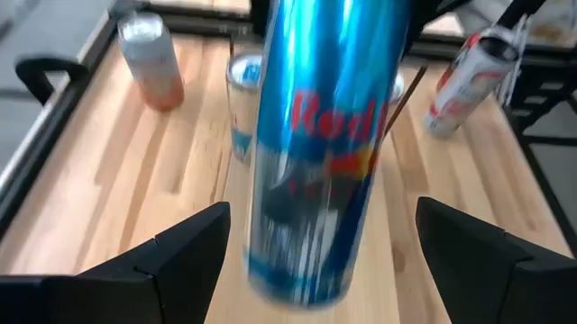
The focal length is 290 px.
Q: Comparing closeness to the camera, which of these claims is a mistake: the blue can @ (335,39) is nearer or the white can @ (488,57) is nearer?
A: the white can is nearer
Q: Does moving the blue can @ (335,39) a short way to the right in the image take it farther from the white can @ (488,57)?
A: no
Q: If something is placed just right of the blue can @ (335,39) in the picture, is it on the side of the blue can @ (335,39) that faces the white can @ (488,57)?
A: yes
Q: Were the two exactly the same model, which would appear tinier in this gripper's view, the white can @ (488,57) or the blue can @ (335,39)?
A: the white can
